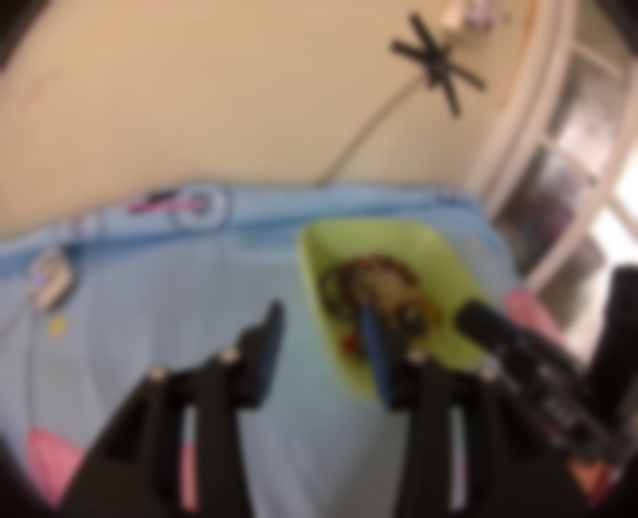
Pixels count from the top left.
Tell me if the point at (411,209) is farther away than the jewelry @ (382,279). Yes
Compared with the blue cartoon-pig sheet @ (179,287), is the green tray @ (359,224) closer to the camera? No
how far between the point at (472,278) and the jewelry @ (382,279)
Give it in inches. 3.9 inches
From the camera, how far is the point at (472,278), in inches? 8.8 inches
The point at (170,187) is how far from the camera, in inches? 8.8 inches
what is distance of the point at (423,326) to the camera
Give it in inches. 8.6 inches
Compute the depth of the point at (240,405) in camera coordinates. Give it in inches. 2.6 inches
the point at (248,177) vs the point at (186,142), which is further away The point at (248,177)
